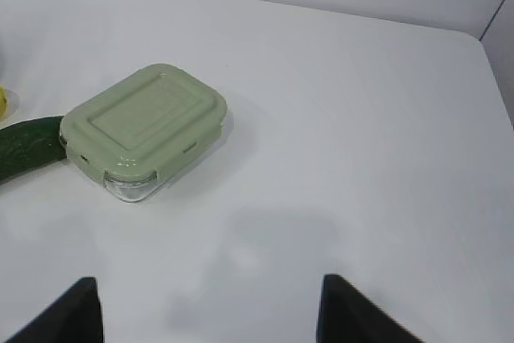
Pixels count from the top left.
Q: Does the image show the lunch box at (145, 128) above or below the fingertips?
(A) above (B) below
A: (A)
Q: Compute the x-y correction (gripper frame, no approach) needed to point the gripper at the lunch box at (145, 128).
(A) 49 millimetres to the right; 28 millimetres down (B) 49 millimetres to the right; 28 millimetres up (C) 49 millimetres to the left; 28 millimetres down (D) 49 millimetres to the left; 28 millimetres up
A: (C)
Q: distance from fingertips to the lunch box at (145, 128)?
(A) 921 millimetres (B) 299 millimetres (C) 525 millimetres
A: (B)
